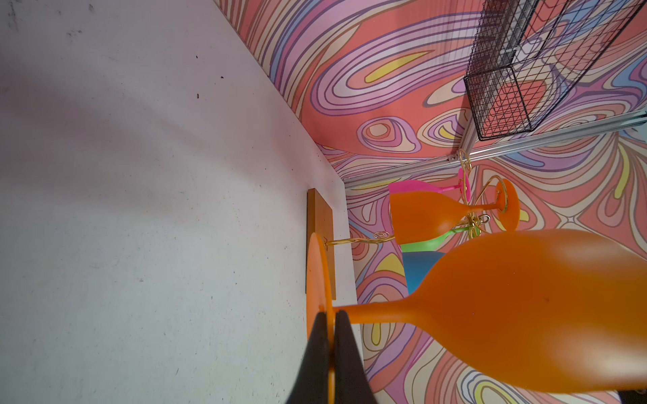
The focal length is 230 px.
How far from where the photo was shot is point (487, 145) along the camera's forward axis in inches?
31.54

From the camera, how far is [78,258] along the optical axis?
0.141 m

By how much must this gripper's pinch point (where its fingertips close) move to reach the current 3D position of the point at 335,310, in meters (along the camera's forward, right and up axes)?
(0.015, 0.005, 0.001)

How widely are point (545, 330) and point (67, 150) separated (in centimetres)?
28.0

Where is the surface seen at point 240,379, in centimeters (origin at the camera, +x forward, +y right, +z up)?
(24.4, -9.2, -18.3)

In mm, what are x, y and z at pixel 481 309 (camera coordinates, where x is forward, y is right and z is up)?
(105, 72, -48)

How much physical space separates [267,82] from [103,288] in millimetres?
384

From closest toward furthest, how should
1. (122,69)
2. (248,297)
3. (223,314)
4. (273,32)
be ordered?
(122,69)
(223,314)
(248,297)
(273,32)

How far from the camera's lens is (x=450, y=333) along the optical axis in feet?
0.357

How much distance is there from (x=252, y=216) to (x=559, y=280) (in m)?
0.297

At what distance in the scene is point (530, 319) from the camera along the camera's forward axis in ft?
0.329

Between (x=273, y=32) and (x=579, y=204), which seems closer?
(x=273, y=32)

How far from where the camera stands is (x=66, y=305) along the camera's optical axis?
133mm

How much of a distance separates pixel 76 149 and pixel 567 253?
0.294m

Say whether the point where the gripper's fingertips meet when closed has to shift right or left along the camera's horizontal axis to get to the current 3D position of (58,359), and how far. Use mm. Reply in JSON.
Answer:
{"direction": "left", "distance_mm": 149}

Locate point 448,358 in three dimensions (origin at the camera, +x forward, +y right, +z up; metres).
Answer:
(0.686, 0.373, -0.455)

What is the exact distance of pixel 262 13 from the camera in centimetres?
37.6

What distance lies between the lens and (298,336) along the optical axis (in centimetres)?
37.1

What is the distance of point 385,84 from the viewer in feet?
1.781

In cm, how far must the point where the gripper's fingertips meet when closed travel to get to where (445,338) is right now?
6.4

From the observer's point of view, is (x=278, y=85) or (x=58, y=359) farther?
(x=278, y=85)

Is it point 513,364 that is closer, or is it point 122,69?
point 513,364

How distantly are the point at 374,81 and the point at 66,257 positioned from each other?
1.836ft

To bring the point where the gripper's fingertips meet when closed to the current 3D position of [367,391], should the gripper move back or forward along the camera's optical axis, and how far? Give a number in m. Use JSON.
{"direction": "back", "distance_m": 0.036}

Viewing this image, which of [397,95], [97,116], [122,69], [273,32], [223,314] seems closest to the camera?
[97,116]

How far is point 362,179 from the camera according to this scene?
3.125 feet

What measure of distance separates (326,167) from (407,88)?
0.297 meters
